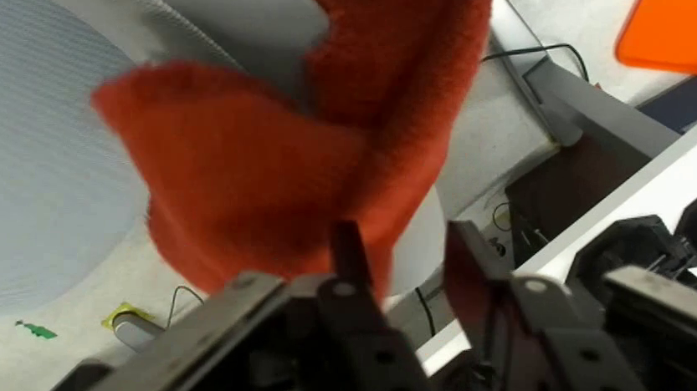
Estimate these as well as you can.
Q1. Distance from the surface at (540,108) to the surface at (641,64) (centimetres)?
A1. It comes to 27.0 cm.

Q2. How far is the surface at (616,105) located from the surface at (479,259) (centimetres)?
A2. Roughly 108.9 cm.

Q3. Give the depth of the surface at (110,172) relative to the camera. In centimetres, please.
A3. Depth: 70.3 cm.

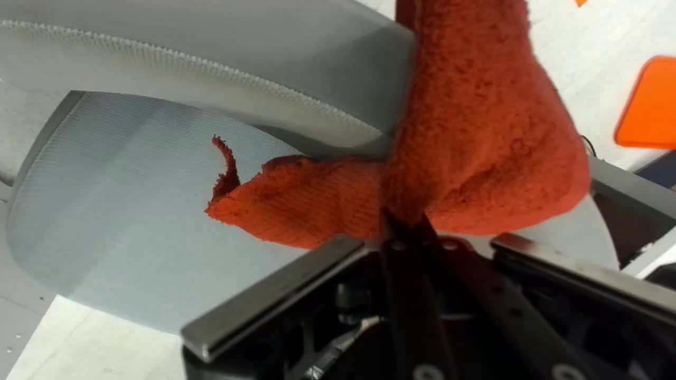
Q4. Distance from the surface at (157,31) to the surface at (139,240) (centimetres)?
A4. It comes to 57.3 cm.

Q5. How far is the surface at (85,321) located from the surface at (268,70) (centimetres)?
A5. Roughly 138.9 cm.

Q6. Give the depth of the surface at (100,246) relative to the camera. In centimetres, please.
A6. Depth: 61.9 cm.

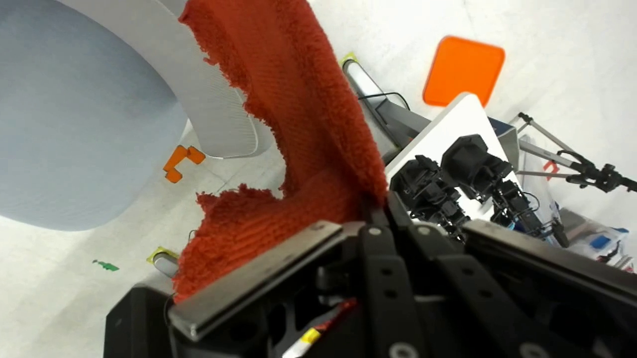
Q7. Distance from the surface at (267,172) to the surface at (523,173) (centimetres)?
A7. It comes to 115.4 cm.

Q8. How far is the surface at (559,55) located from the surface at (396,63) (centimetres)?
A8. Roughly 92.1 cm.

Q9. Give the depth of the surface at (614,162) relative to the camera. In centimetres, please.
A9. Depth: 234.0 cm.

